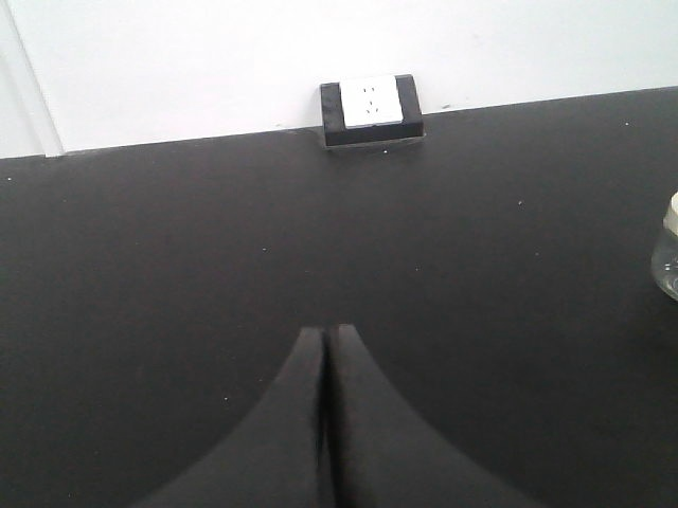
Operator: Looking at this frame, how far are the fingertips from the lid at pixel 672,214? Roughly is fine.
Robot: 40 centimeters.
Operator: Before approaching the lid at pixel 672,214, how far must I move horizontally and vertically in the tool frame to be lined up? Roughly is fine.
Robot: Right by 28 centimeters, down by 7 centimeters.
